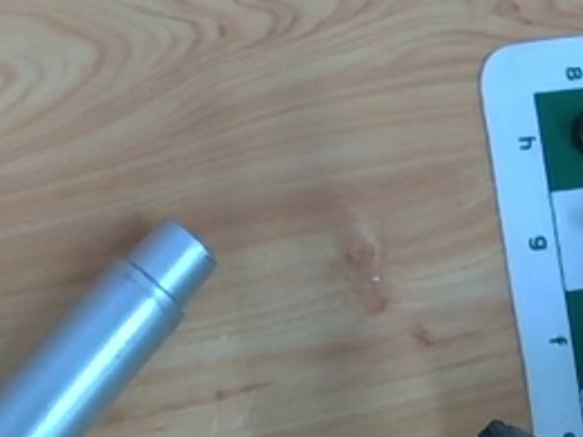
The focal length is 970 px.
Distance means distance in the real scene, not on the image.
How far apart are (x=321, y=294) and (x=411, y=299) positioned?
0.109 ft

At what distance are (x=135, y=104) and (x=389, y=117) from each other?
0.300 feet

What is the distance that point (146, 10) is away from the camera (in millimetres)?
347

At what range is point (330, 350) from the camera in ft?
1.130

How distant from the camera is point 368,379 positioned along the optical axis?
346 mm

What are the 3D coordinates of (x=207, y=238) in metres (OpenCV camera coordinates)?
(-0.030, 0.007, 0.340)

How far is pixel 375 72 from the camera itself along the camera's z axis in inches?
14.27

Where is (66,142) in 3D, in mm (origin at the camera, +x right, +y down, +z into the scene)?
(-78, -26, 334)

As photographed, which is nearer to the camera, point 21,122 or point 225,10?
point 21,122

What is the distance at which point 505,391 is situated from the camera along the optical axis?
1.170 feet

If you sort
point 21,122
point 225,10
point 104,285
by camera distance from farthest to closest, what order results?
1. point 225,10
2. point 21,122
3. point 104,285

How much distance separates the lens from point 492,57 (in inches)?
14.62

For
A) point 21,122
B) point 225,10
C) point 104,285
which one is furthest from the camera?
point 225,10

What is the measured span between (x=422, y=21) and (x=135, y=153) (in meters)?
0.117

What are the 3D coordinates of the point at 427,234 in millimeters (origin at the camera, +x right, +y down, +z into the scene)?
(48, 6, 358)

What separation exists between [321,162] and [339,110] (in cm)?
2.0

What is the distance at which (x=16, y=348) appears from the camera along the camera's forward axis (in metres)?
0.321

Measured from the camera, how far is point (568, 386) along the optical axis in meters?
0.361

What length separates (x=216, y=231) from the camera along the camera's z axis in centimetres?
34.1

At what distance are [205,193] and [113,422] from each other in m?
0.086

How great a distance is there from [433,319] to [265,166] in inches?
3.23

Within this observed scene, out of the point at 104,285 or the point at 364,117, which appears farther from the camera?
the point at 364,117
